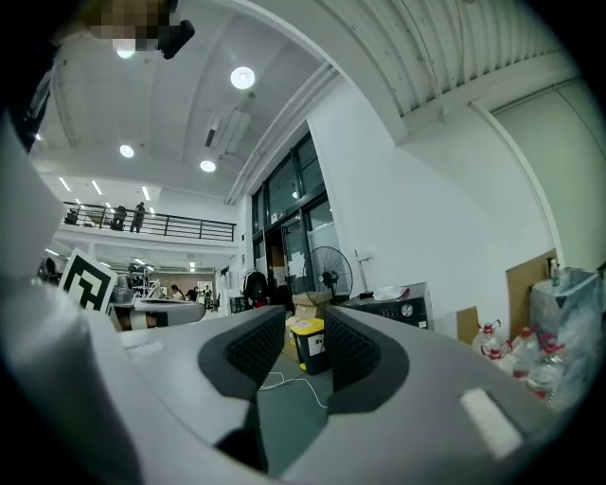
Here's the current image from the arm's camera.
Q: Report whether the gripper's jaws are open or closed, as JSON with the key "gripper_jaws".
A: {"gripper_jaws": "open"}
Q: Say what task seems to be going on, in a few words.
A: No clear task; the gripper is open and empty
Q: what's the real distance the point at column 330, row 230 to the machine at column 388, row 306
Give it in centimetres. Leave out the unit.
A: 184
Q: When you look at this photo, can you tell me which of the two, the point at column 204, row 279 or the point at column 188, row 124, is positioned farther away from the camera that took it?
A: point at column 204, row 279
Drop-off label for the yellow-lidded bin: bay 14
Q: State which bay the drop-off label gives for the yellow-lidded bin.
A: Bay 14
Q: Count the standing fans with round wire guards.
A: There is one standing fan with a round wire guard.
